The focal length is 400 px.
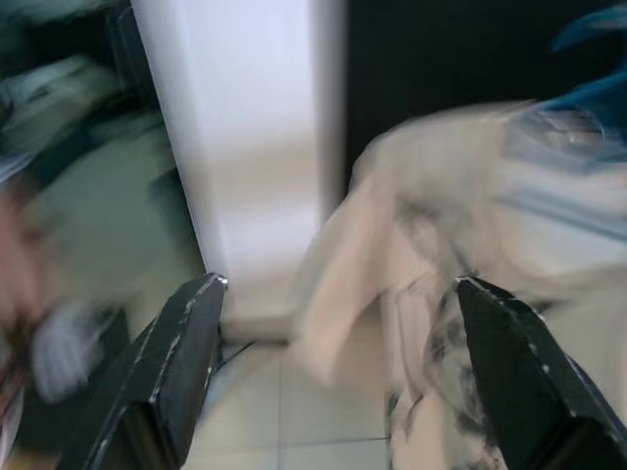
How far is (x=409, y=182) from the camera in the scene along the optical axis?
35.3 cm

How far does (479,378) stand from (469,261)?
27.0cm

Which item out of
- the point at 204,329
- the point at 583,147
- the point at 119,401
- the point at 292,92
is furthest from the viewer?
the point at 292,92

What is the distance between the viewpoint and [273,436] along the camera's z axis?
0.976 meters

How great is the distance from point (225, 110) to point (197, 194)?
0.219m

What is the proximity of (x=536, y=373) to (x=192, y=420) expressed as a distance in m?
0.069

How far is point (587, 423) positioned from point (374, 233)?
313 millimetres

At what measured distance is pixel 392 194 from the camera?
36.2cm

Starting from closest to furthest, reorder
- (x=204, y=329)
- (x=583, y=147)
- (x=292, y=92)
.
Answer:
(x=204, y=329), (x=583, y=147), (x=292, y=92)

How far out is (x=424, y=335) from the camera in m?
0.362

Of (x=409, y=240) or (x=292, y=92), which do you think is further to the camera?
(x=292, y=92)

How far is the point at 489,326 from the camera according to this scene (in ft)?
0.310

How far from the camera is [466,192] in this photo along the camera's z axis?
0.335 meters

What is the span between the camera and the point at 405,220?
0.365 m

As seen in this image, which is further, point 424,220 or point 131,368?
point 424,220

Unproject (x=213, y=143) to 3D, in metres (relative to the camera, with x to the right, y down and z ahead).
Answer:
(-0.232, -0.202, 0.912)

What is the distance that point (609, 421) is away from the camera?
0.064 meters

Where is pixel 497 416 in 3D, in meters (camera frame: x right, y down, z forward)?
(0.041, 0.042, 0.089)

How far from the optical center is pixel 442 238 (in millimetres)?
355

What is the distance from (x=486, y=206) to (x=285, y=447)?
0.849m

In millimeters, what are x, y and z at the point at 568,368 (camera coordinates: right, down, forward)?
(48, 26, 74)

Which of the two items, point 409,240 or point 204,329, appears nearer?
point 204,329
